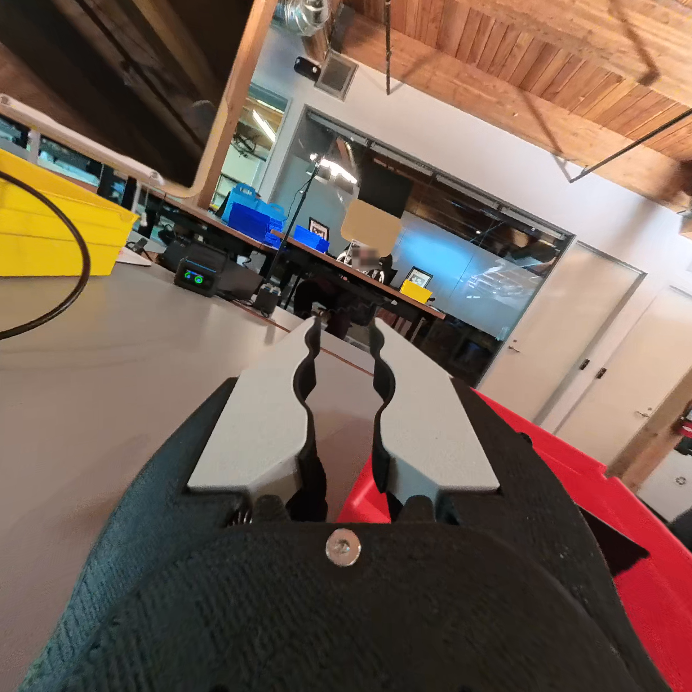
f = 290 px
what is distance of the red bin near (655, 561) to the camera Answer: 0.7 ft
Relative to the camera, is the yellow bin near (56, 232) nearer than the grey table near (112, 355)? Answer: no
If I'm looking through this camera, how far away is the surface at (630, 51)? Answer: 6.9 ft
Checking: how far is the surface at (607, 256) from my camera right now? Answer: 11.6 ft
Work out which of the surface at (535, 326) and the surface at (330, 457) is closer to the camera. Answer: the surface at (330, 457)
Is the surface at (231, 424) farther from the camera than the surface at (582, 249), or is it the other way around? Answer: the surface at (582, 249)
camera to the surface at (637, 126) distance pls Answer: 9.8 ft
